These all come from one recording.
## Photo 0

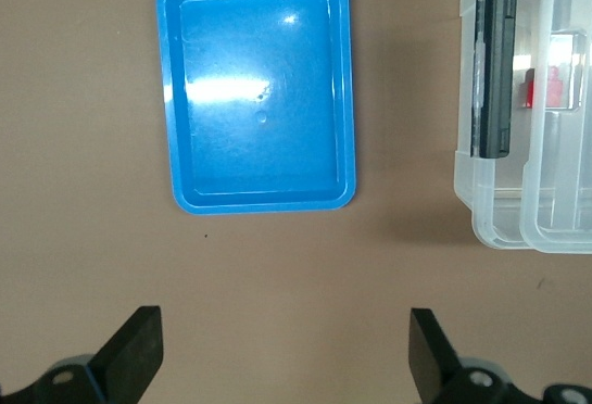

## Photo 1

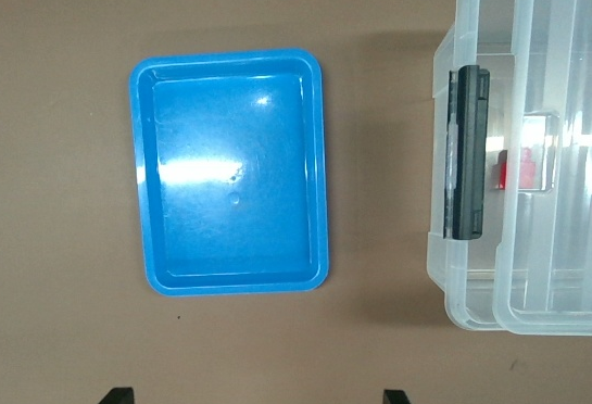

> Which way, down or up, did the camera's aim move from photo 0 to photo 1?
Up
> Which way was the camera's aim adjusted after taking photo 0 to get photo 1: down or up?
Up
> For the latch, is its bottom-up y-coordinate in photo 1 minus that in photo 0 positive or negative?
Negative
